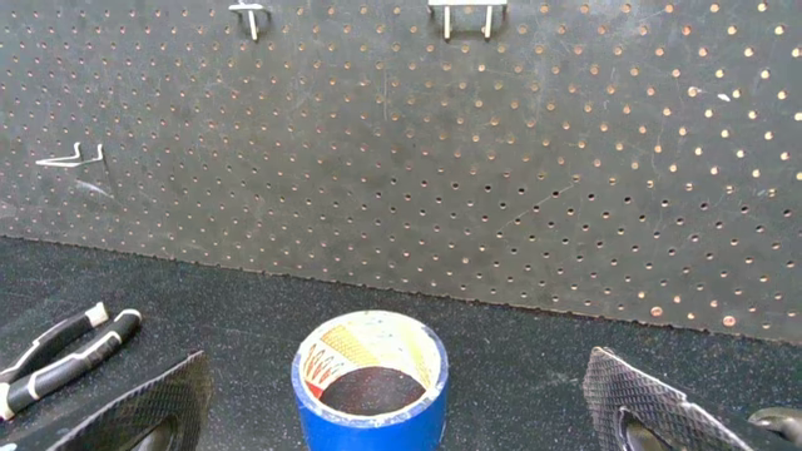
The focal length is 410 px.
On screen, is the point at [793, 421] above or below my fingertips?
Below
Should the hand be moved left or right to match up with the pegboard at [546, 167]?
Right
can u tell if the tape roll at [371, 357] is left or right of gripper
Left
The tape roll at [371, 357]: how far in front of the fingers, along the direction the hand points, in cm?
13.9 cm
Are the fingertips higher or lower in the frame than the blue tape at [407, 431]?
Higher
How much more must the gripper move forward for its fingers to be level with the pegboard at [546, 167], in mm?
227 mm
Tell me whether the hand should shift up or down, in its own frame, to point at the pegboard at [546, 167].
Down
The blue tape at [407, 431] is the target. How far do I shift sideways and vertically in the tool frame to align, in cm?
Right 0.3 cm, then down 11.7 cm
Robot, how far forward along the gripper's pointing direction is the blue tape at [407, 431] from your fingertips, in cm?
6.2 cm
